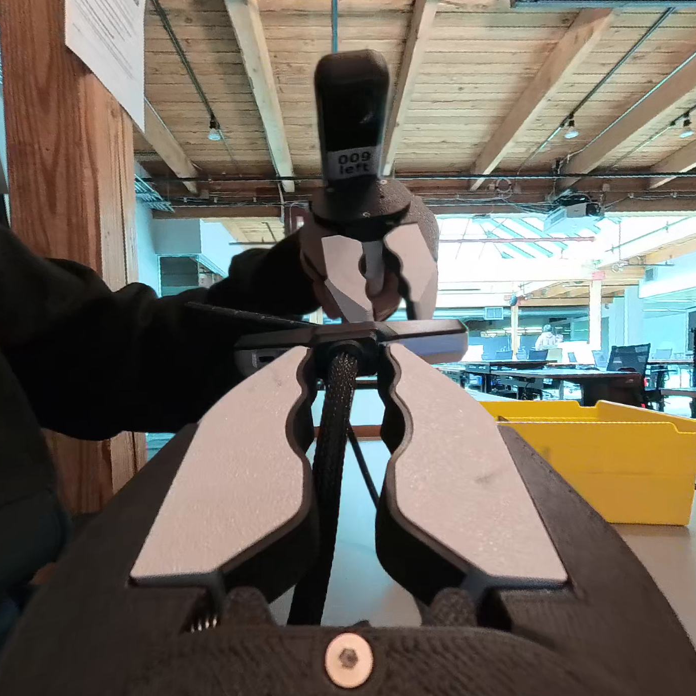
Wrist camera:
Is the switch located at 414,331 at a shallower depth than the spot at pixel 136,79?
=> yes
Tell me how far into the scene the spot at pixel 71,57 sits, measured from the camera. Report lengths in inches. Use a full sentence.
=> The estimated depth of the spot at pixel 71,57 from the camera is 32.8 in.
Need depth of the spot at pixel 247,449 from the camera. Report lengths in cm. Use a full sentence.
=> The camera sees the spot at pixel 247,449 at a depth of 8.5 cm.
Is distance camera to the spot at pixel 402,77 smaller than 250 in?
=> yes
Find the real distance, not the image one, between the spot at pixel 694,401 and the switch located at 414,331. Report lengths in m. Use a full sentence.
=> The spot at pixel 694,401 and the switch located at 414,331 sit about 2.497 m from each other.
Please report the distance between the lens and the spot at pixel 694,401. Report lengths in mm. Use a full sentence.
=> The depth of the spot at pixel 694,401 is 1984 mm.
